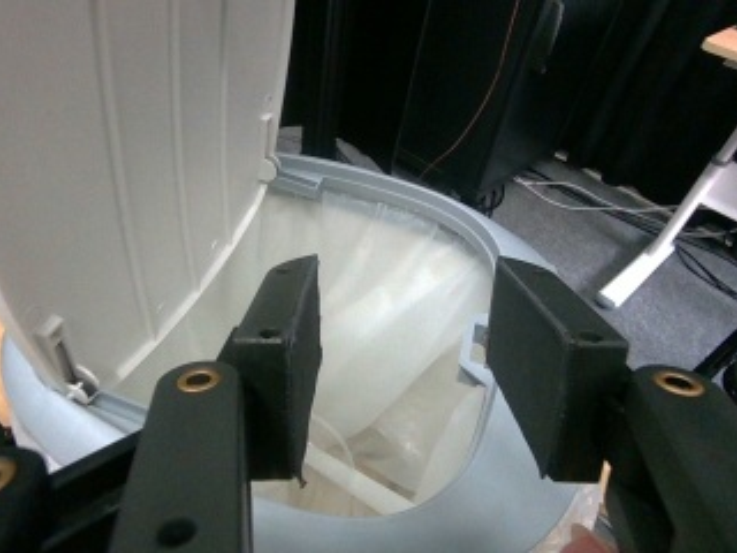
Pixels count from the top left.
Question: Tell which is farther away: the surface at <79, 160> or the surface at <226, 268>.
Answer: The surface at <226, 268>

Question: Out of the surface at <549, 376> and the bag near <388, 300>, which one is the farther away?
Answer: The bag near <388, 300>

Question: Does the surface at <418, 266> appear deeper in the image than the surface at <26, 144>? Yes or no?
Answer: Yes

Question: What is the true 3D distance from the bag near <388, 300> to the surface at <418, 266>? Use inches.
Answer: 1.4 in

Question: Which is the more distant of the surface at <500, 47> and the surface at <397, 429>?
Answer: The surface at <500, 47>

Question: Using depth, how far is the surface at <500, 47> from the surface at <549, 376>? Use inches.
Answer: 56.1 in

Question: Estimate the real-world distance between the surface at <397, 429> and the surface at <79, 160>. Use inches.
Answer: 10.8 in

